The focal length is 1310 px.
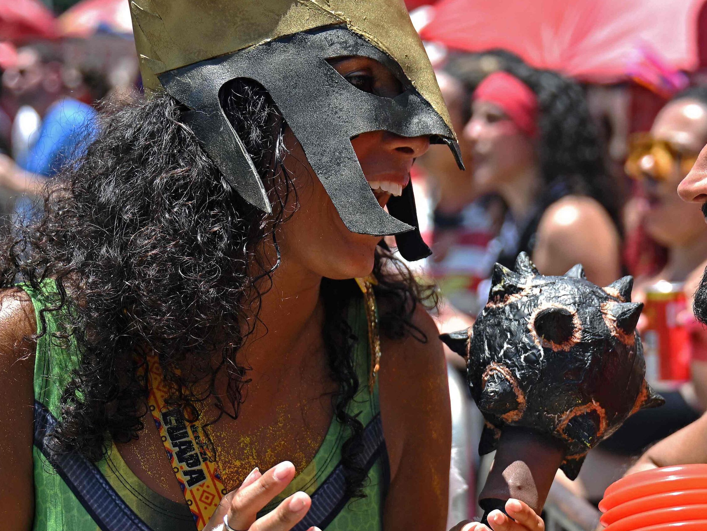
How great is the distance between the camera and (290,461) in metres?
2.03

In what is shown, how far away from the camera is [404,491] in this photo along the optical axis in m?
2.25

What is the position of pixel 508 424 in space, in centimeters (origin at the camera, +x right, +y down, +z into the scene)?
(23, 23, 191)

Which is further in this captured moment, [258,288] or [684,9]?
[684,9]

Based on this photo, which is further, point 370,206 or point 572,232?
point 572,232

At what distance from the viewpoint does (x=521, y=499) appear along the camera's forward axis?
186cm

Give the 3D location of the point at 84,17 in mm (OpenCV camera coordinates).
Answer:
(-3361, -3104, 17130)

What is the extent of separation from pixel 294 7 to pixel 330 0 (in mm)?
60

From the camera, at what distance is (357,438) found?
216 centimetres

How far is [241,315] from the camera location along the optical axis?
6.76 feet

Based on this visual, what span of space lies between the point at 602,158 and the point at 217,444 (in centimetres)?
380

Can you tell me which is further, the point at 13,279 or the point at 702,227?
the point at 702,227

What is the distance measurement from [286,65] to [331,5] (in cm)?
13

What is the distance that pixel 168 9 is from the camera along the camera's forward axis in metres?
2.08

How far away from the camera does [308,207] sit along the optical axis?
6.70ft

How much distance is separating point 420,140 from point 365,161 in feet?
0.33

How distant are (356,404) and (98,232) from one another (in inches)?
19.6

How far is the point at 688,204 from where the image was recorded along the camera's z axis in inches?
178

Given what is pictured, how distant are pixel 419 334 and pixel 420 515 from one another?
1.05 ft

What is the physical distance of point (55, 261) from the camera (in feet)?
7.02

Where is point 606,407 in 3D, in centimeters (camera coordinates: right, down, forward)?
(37, 21, 189)

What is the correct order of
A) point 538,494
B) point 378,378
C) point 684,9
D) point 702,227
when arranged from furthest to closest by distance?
point 684,9, point 702,227, point 378,378, point 538,494

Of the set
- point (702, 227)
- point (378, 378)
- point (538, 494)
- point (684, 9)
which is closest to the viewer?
point (538, 494)
